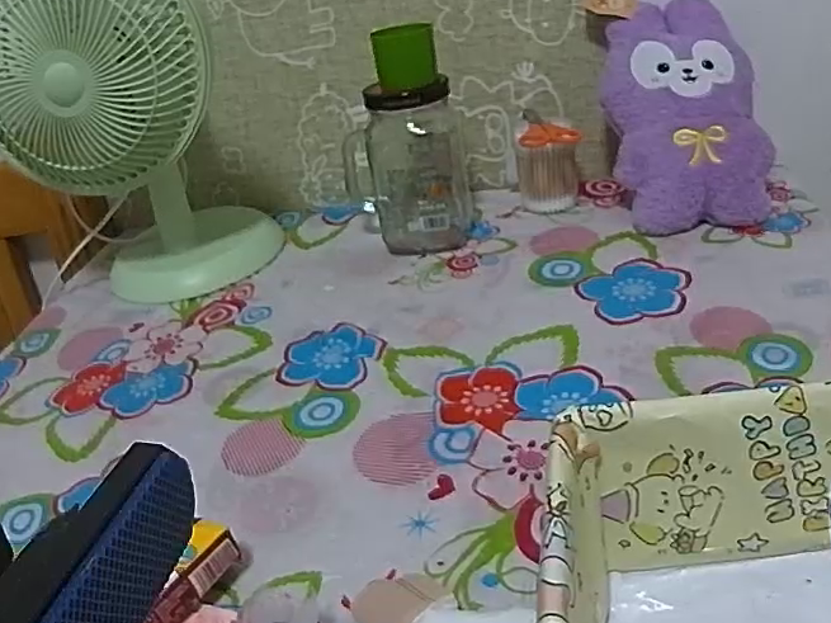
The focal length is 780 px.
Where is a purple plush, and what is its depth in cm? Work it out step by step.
Location: (676, 75)
Endpoints: (619, 131), (751, 103)
Span in the image = sqrt((751 - 619)^2 + (131 - 103)^2) = 135 px
Actual span ≈ 11.8 cm
Distance from the camera = focal length * actual span / span in the image = 780 * 11.8 / 135 = 68.2 cm
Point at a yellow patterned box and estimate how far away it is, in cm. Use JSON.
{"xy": [711, 476], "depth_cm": 28.6}
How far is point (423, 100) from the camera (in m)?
0.613
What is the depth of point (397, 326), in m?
0.555
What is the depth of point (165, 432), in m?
0.460
